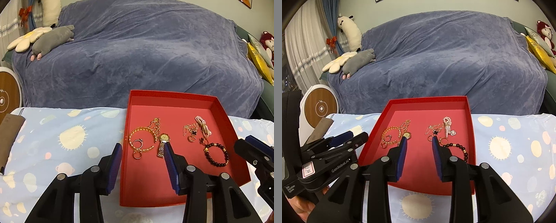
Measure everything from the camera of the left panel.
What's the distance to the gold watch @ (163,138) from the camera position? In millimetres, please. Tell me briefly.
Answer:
About 237 millimeters.
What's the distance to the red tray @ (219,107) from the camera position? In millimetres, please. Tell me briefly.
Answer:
About 257 millimeters.
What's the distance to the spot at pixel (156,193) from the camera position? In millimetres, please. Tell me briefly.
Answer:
About 166 millimeters.
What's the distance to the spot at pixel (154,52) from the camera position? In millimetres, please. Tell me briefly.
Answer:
About 617 millimeters.
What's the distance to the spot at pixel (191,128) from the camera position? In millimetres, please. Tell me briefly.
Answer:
About 263 millimeters.
